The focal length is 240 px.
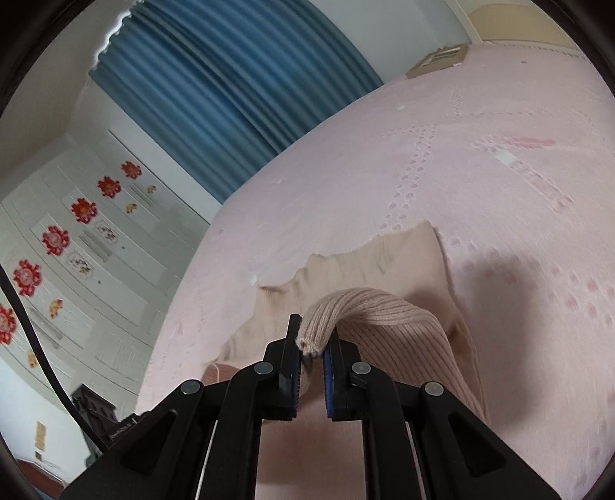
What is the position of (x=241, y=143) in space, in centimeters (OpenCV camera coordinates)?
(-61.7, -104.4, 185.2)

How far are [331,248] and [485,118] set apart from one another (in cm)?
43.4

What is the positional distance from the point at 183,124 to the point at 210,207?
3.169 ft

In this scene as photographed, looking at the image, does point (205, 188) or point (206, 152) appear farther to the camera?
point (205, 188)

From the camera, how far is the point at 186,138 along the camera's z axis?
5.778ft

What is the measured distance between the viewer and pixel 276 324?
34.6 cm

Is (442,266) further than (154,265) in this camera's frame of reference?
No

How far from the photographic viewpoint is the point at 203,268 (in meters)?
0.89

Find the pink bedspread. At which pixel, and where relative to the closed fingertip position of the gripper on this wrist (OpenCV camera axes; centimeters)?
(423, 153), offset (21.7, -24.9, 26.7)

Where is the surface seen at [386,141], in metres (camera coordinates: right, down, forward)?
(0.190, -0.307, 0.532)

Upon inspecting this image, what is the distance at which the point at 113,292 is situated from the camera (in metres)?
1.27

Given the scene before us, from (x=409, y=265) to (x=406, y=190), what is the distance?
185mm

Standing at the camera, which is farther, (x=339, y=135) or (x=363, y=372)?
(x=339, y=135)

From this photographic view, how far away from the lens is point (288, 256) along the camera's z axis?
48.0 centimetres

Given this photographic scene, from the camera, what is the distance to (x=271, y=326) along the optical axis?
0.35m

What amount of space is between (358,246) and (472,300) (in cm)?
19.8

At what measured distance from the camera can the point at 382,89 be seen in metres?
1.01

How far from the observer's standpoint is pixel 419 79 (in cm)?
75.6
